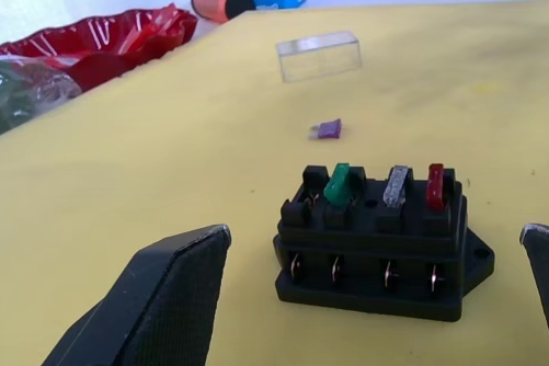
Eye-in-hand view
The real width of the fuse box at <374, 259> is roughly 2.0 inches.
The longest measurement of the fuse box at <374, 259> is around 3.0 inches.
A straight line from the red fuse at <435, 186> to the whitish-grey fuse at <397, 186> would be 0.5 inches long.
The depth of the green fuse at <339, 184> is 5.9 inches.
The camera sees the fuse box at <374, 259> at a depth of 5.8 inches.
